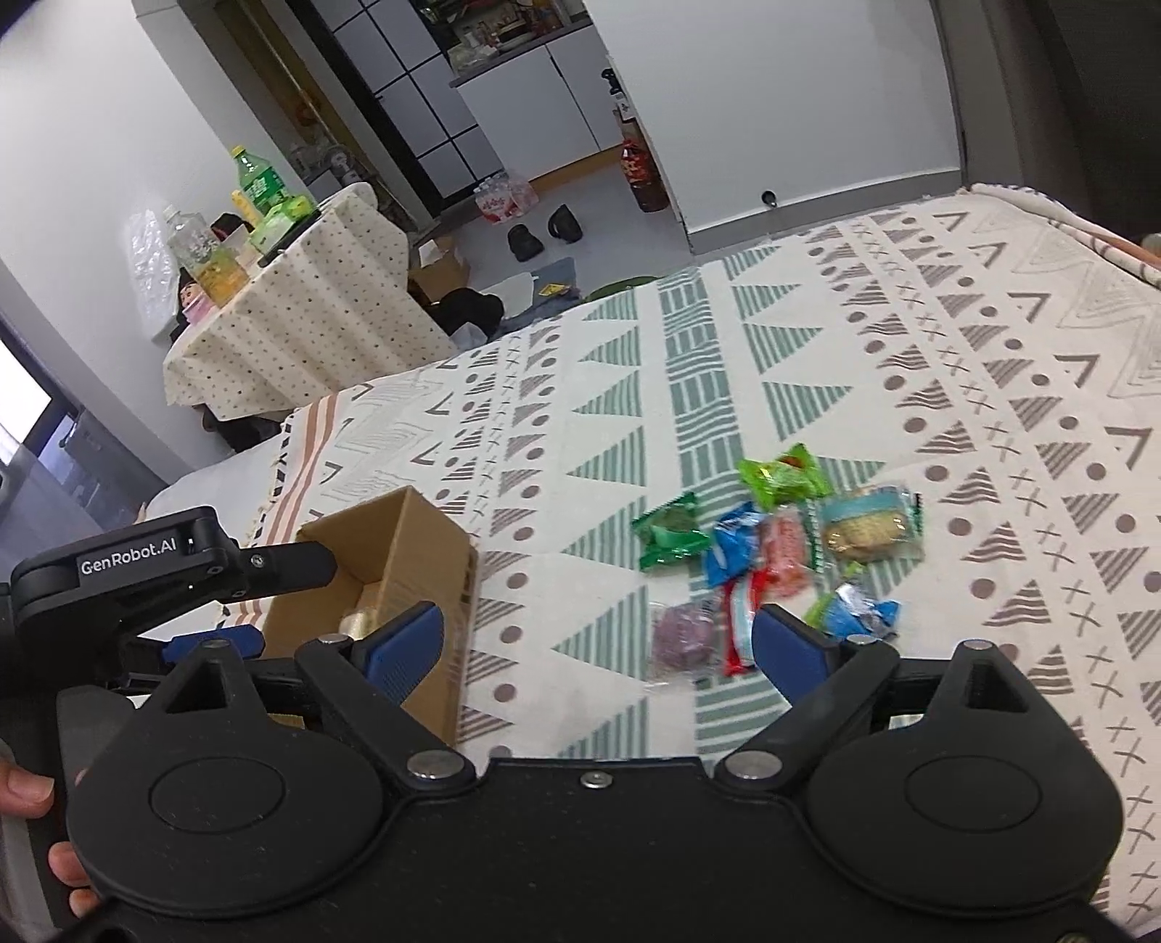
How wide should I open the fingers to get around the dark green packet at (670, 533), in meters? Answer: 0.042 meters
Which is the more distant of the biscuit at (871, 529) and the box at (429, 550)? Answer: The box
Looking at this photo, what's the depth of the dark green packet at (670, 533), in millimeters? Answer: 363 millimeters
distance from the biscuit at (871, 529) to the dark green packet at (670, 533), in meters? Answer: 0.134 meters
